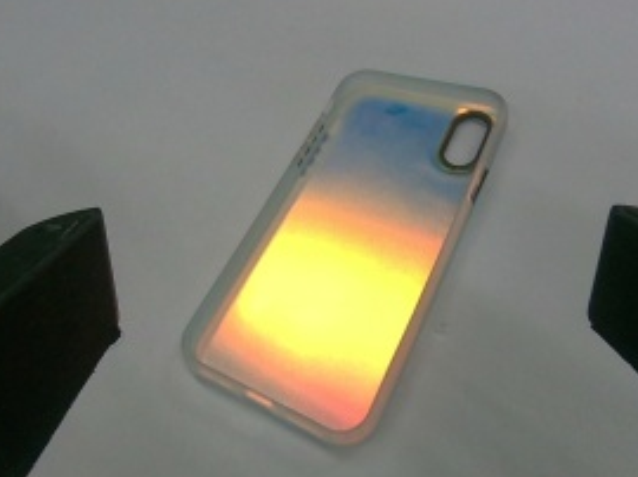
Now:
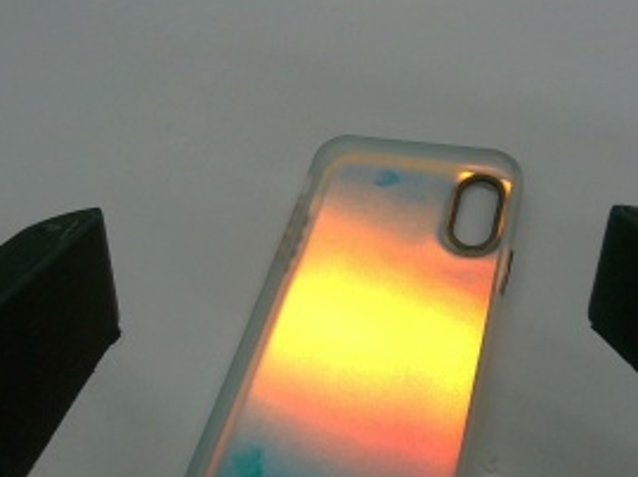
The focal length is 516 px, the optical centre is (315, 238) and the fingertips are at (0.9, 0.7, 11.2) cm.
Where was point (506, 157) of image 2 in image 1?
[498, 96]
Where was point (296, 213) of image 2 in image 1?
[317, 128]
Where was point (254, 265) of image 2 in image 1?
[276, 167]
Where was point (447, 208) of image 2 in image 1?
[442, 136]
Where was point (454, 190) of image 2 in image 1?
[451, 122]
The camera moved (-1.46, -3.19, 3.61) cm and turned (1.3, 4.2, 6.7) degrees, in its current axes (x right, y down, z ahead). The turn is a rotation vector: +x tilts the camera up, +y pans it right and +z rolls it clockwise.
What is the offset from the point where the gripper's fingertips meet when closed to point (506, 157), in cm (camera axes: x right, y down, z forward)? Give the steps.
In image 1: (498, 96)
Lens distortion: small
With the camera's turn undone = (498, 96) rotated by (-1.3, -4.2, -6.7) degrees = (439, 94)
Shift in x = 439 - 506 = -67 px
Pixels from centre = 439 - 315 = 124 px
Depth = (focal length * move right - pixels from centre * move ahead) / shift = (516 * (-1.46) - 124 * 3.61) / (-67) = (-753.36 - 447.64) / (-67) = -1201 / (-67) = 17.9 cm
Right of the camera = (x - centre x) * depth / focal length = (506 - 315) * 17.9 / 516 = 6.6 cm
Down from the camera = (y - centre y) * depth / focal length = (157 - 238) * 17.9 / 516 = -2.8 cm
Offset = (right, down, depth) - fingertips = (6.6, -2.8, 17.9) - (0.9, 0.7, 11.2) = (5.7, -3.5, 6.7) cm
Would the fingertips close on that exact spot? no
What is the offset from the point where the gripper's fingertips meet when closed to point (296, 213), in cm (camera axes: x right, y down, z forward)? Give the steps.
In image 1: (317, 128)
Lens distortion: small
With the camera's turn undone = (317, 128) rotated by (-1.3, -4.2, -6.7) degrees = (267, 143)
Shift in y = 143 - 213 = -70 px
Pixels from centre = 143 - 238 = -95 px
Depth = (focal length * move down - pixels from centre * move ahead) / shift = (516 * (-3.19) - (-95) * 3.61) / (-70) = (-1646.04 - (-342.95)) / (-70) = -1303.09 / (-70) = 18.6 cm
Right of the camera = (x - centre x) * depth / focal length = (296 - 315) * 18.6 / 516 = -0.7 cm
Down from the camera = (y - centre y) * depth / focal length = (213 - 238) * 18.6 / 516 = -0.9 cm
Offset = (right, down, depth) - fingertips = (-0.7, -0.9, 18.6) - (0.9, 0.7, 11.2) = (-1.6, -1.6, 7.4) cm
Would the fingertips close on that exact spot? no
